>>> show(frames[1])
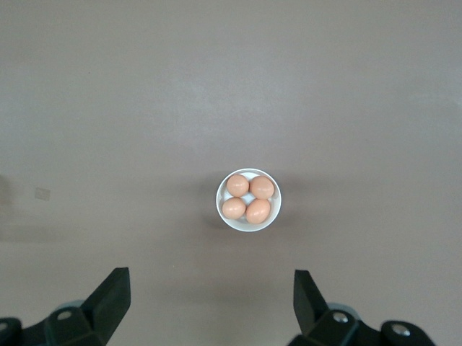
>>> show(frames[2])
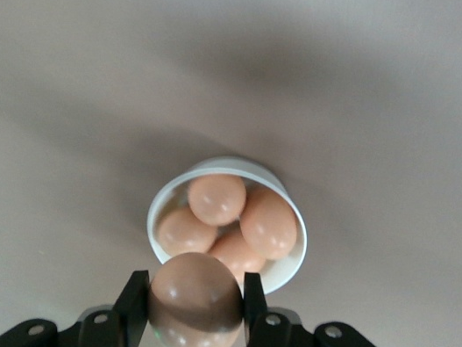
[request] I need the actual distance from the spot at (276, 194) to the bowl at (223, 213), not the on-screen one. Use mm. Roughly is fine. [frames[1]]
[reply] 104 mm
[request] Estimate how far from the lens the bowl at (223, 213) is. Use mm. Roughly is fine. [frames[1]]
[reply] 521 mm
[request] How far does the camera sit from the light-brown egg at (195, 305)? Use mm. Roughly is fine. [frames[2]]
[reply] 136 mm
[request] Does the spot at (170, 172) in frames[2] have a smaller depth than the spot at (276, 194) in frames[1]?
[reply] yes
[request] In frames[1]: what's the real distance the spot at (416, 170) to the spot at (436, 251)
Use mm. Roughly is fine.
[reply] 177 mm
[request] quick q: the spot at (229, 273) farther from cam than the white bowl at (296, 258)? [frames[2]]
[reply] no
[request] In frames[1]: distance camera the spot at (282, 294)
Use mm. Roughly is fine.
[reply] 586 mm
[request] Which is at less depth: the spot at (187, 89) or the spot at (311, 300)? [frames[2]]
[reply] the spot at (187, 89)
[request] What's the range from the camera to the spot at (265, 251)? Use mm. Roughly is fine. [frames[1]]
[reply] 573 mm
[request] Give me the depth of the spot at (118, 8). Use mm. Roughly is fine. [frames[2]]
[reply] 228 mm
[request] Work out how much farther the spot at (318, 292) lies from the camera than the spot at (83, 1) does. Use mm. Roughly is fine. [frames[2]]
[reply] 98 mm
